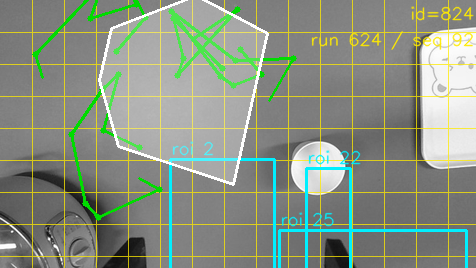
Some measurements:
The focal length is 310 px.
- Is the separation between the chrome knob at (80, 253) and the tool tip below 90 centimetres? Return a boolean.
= true
